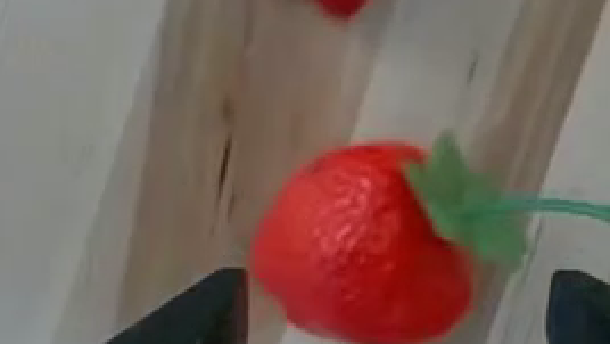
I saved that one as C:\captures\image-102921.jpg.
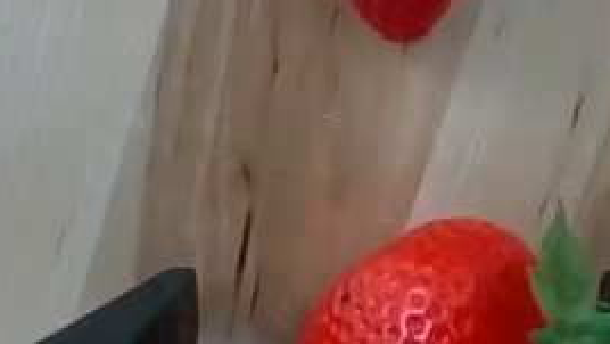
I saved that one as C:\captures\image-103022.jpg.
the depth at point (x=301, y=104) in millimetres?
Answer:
108 millimetres.
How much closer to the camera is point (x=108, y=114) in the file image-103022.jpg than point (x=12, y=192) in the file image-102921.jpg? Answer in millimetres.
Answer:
39 millimetres.
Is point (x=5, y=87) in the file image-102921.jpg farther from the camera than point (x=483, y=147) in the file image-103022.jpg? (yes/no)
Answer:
Yes.
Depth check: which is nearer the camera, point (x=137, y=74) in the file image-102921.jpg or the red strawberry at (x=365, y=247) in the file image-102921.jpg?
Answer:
The red strawberry at (x=365, y=247) in the file image-102921.jpg.
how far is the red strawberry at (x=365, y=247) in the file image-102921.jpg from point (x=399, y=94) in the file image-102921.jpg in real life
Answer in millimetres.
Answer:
41 millimetres.
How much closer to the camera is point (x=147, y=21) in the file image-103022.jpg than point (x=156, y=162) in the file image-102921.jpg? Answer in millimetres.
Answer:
42 millimetres.
